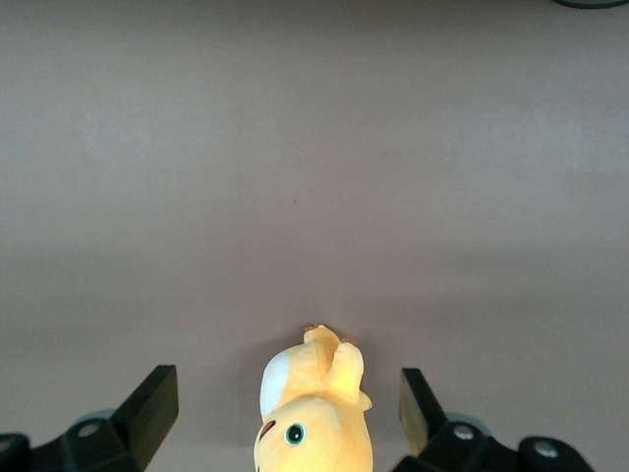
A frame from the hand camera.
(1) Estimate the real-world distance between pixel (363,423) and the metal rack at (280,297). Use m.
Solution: I can't answer that: there isn't a metal rack in the photo.
(2) Estimate depth: pixel (152,410). Use m.
Solution: I'd estimate 0.121 m.
